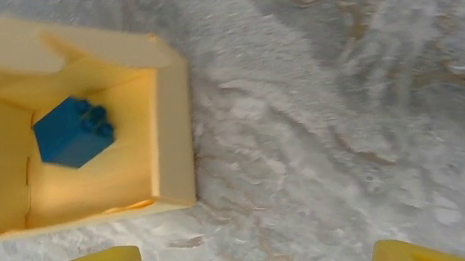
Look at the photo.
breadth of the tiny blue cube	2 inches.
